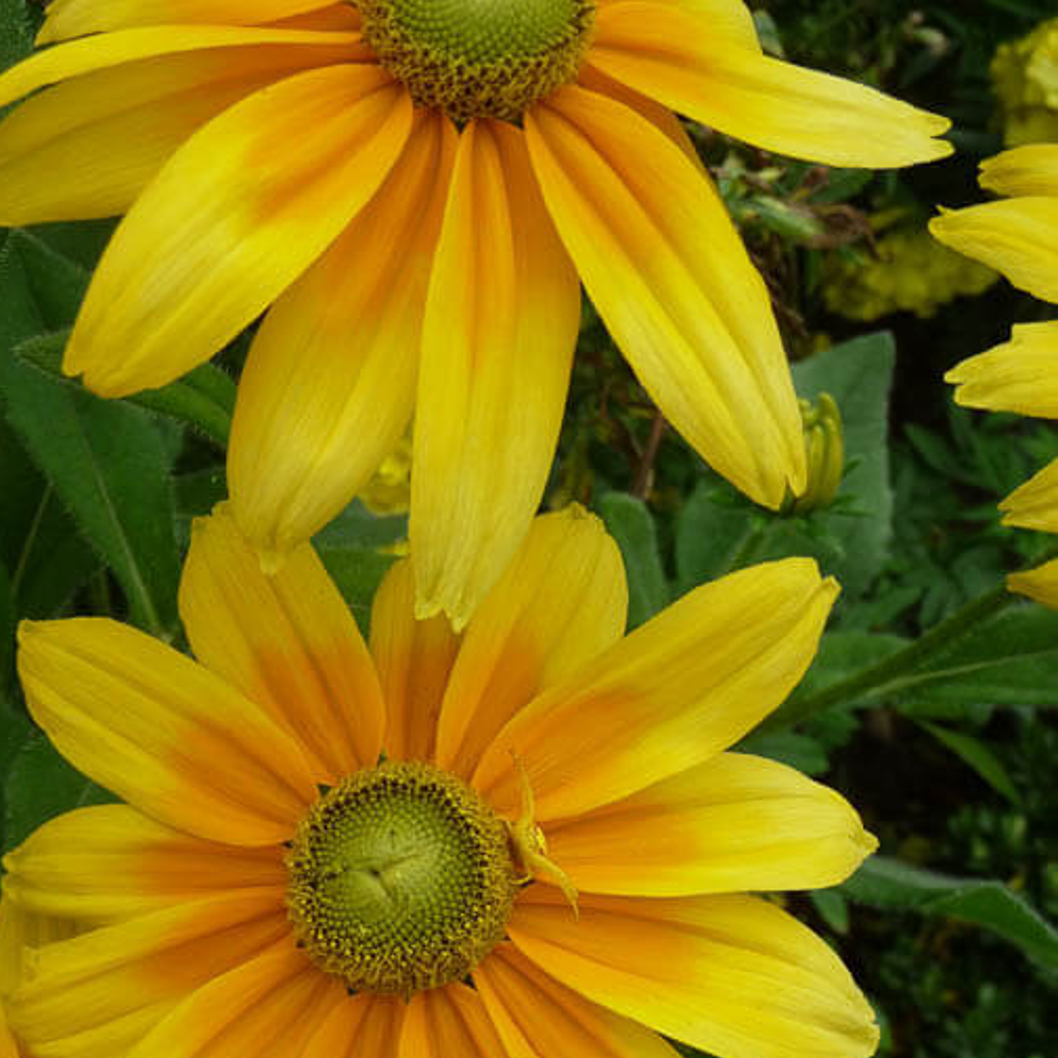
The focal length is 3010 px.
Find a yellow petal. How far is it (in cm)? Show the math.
Pixel: (487, 373)
Opposite edges: (461, 625), (512, 130)
Size in pixels = √((512 - 461)² + (625 - 130)²) = 498 px
Actual size ≈ 5.0 cm
Distance from the camera = focal length × actual size / size in pixels = 3010 × 5.0 / 498 = 30.2 cm
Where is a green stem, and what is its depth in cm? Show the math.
Pixel: (891, 663)
Opposite edges: (767, 732), (1010, 596)
Size in pixels = √((1010 - 767)² + (732 - 596)²) = 278 px
Actual size ≈ 3.6 cm
Distance from the camera = focal length × actual size / size in pixels = 3010 × 3.6 / 278 = 39.0 cm
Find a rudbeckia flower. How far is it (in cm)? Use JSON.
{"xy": [415, 143], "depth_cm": 31.7}
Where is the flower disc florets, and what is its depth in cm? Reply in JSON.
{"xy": [476, 7], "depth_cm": 31.2}
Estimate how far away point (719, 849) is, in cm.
32.8
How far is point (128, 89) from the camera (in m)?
0.311
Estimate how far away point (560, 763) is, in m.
0.335
